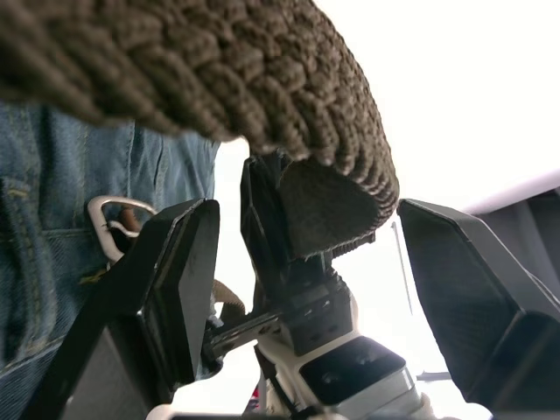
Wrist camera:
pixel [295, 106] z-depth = 61 mm.
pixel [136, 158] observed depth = 232 mm.
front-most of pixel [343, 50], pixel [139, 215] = Pixel [343, 50].
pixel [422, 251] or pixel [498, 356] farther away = Pixel [422, 251].
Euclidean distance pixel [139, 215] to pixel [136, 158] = 39 mm.
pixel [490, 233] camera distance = 74 mm.
